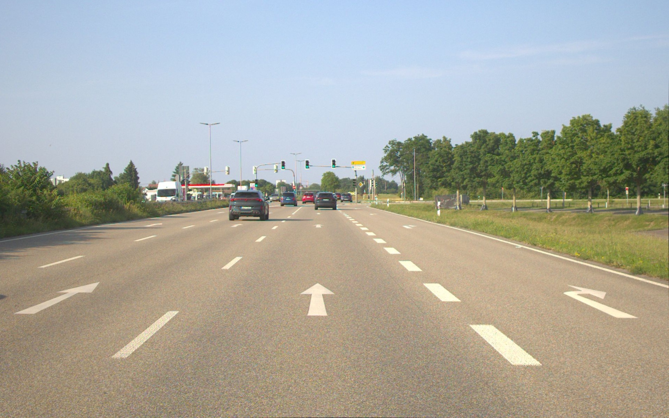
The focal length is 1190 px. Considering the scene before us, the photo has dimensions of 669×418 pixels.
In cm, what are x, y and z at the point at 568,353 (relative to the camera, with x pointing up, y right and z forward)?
(-140, 225, 1134)

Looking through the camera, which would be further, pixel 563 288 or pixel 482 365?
pixel 563 288

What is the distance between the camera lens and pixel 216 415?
26.9 ft

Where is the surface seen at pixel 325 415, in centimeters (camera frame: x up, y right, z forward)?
(-143, -5, 817)

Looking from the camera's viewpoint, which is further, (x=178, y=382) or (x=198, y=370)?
(x=198, y=370)

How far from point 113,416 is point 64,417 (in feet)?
1.07

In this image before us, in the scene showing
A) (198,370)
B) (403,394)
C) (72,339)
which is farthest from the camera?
(72,339)

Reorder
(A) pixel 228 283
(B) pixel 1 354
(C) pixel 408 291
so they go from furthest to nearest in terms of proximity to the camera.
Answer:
(A) pixel 228 283
(C) pixel 408 291
(B) pixel 1 354

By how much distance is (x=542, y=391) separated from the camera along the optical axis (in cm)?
908

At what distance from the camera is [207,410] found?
325 inches

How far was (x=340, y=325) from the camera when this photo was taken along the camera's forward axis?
1350 cm

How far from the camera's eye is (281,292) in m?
17.7

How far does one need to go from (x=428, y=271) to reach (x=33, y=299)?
27.6 feet

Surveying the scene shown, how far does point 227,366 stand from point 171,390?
3.99 ft

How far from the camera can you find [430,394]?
29.5 feet

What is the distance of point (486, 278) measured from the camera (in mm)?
20527

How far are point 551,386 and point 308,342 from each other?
10.7 feet

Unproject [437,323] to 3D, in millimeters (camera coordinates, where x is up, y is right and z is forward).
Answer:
(-1368, 1222, 13814)

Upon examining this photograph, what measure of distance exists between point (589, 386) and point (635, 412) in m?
1.07

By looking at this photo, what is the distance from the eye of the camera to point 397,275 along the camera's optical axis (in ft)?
70.1

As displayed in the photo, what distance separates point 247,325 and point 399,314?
2110 mm

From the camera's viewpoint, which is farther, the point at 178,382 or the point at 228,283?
the point at 228,283

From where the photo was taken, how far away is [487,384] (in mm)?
9427
